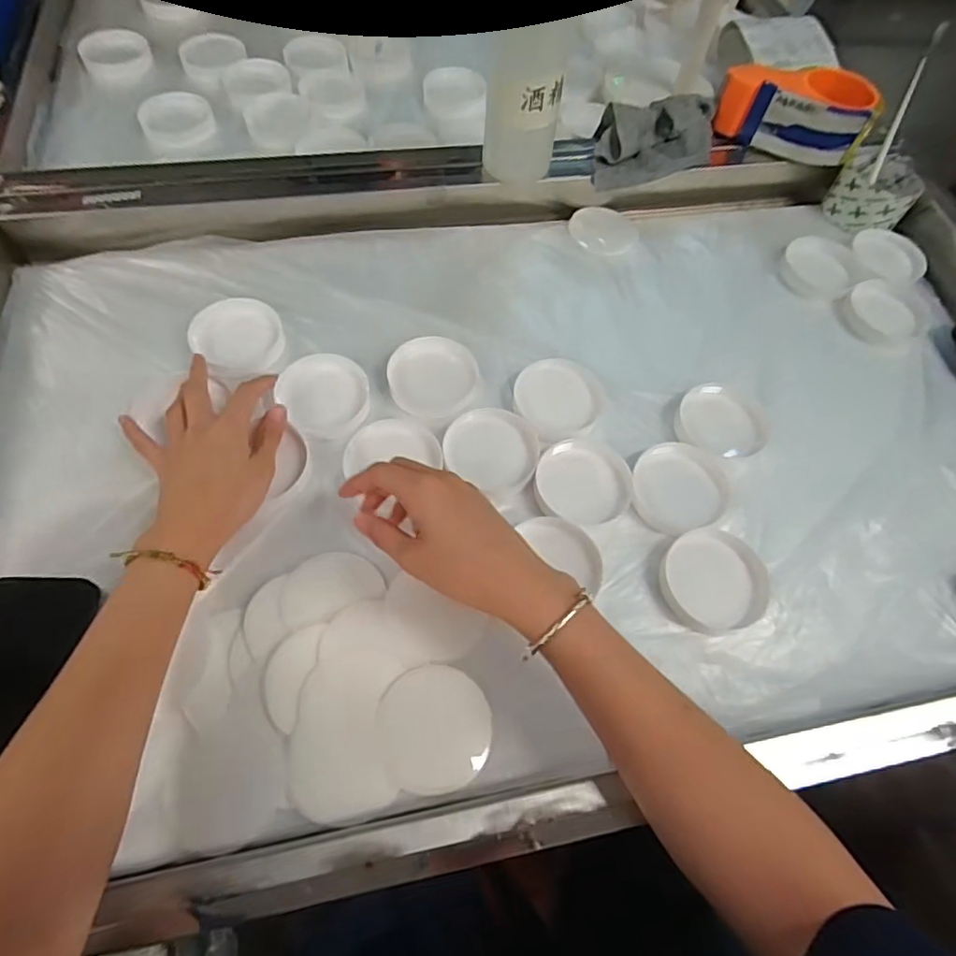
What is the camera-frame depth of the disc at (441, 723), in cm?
37.5
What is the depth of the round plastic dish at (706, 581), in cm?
43.2
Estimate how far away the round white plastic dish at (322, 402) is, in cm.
48.6
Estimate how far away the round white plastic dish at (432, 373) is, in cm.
50.3
